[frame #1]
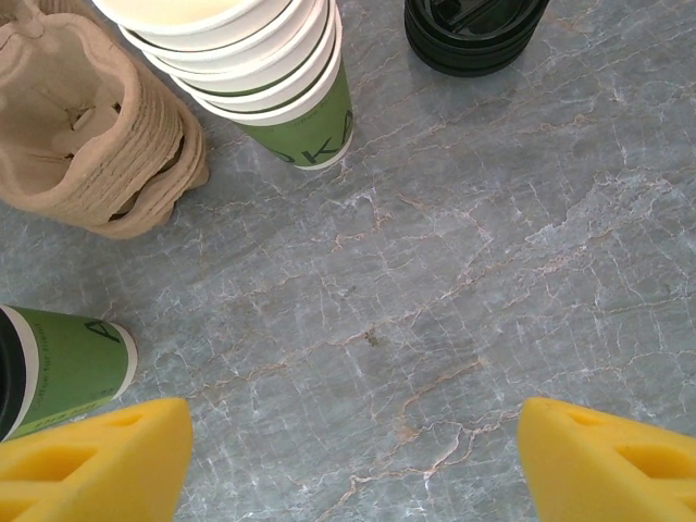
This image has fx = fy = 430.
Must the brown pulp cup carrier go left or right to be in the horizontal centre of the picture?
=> Right
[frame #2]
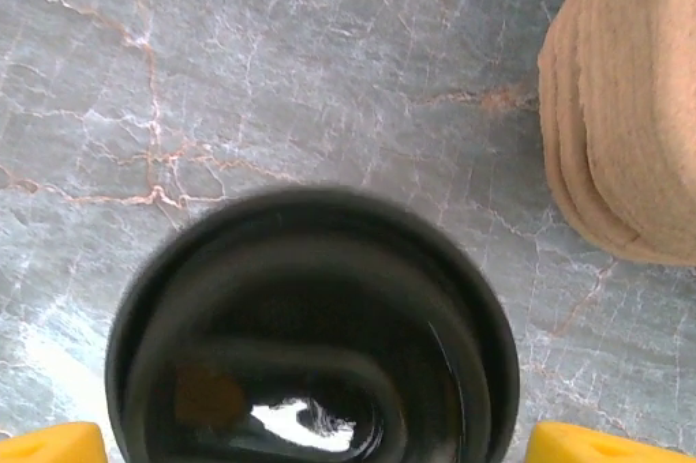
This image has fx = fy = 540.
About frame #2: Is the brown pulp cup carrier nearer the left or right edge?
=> Right
